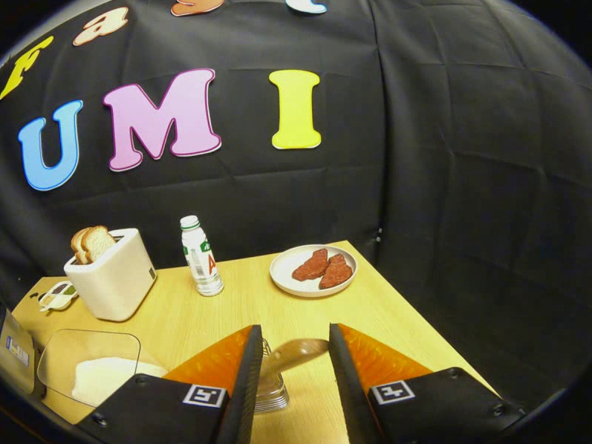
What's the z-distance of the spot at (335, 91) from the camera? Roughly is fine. 28 in
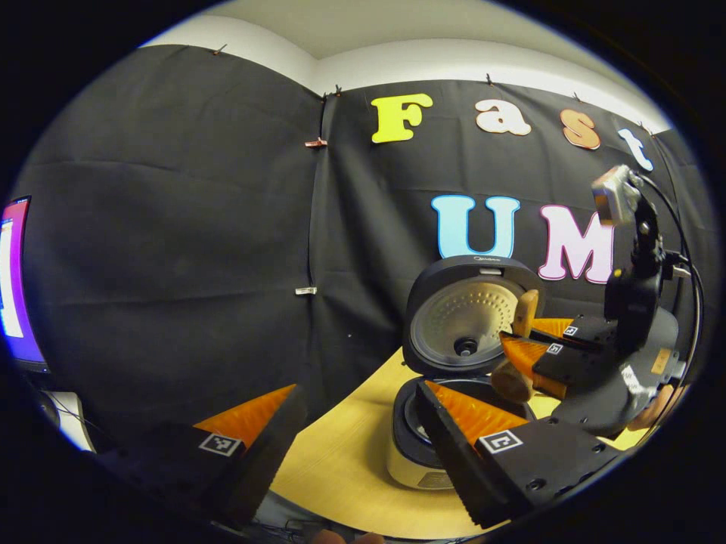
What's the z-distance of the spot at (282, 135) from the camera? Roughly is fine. 30 in
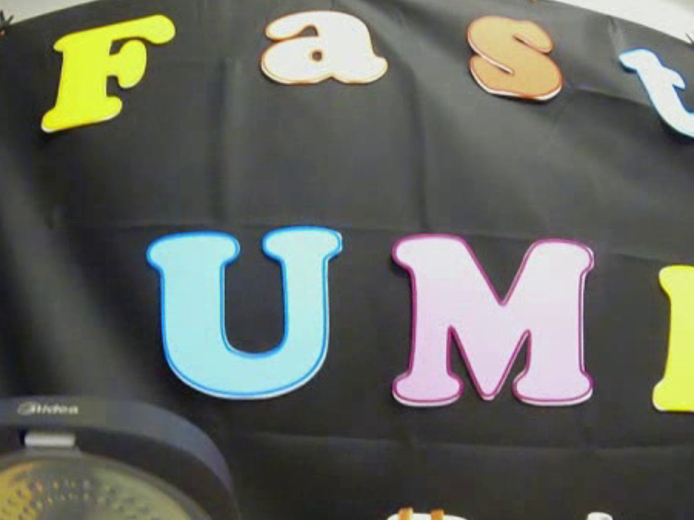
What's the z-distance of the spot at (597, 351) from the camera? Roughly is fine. 30 in
